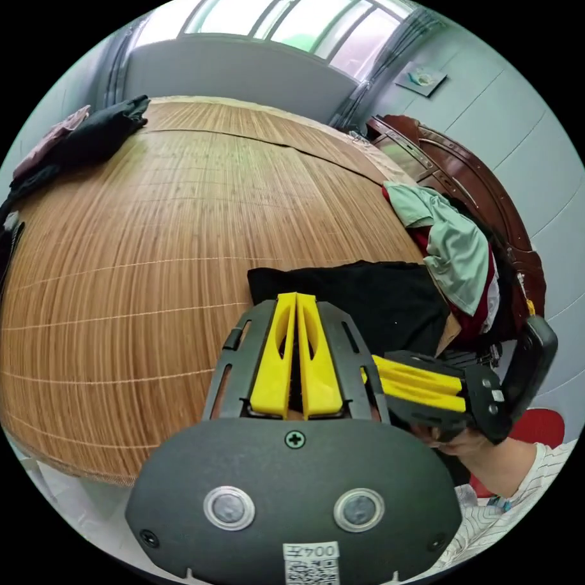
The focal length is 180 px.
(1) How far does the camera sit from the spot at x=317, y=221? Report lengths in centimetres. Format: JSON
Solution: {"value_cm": 32.9}
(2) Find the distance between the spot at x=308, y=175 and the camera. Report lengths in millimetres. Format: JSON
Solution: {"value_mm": 416}
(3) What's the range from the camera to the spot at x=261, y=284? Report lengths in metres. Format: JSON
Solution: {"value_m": 0.199}
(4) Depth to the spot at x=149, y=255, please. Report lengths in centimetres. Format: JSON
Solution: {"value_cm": 17.3}
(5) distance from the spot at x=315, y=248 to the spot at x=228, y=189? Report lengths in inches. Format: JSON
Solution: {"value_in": 7.3}
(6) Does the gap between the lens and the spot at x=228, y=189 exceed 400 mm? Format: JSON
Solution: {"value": false}
